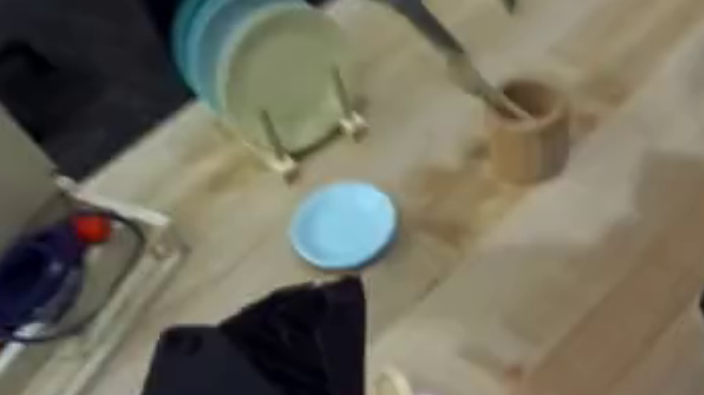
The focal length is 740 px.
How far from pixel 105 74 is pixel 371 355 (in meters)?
2.062

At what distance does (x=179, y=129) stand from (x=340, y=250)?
224mm

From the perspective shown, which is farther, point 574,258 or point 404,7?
point 404,7

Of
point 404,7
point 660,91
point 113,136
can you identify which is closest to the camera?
point 660,91

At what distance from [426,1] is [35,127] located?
5.925ft

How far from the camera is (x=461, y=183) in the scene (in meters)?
0.568

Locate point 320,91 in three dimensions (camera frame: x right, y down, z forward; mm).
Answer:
(-25, -84, 600)

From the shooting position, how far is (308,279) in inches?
21.14

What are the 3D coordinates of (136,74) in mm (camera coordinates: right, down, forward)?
(-654, -370, 2304)

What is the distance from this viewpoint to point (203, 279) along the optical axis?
0.560 meters

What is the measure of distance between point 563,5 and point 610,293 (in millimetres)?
312

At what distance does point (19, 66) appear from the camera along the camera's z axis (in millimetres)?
2464

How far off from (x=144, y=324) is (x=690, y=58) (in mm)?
476

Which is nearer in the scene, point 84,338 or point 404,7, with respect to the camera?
point 84,338

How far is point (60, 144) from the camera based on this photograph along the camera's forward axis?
215.6 centimetres

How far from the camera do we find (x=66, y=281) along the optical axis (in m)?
0.522

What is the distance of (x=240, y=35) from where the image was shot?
21.64 inches

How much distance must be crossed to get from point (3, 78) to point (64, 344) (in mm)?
2188

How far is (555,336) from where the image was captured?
1.532ft

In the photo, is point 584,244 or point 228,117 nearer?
point 584,244

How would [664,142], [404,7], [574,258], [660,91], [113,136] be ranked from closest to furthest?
[574,258]
[664,142]
[660,91]
[404,7]
[113,136]

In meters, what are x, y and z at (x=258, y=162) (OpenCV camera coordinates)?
(-0.078, -0.029, 0.631)

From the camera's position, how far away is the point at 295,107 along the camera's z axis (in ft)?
1.953
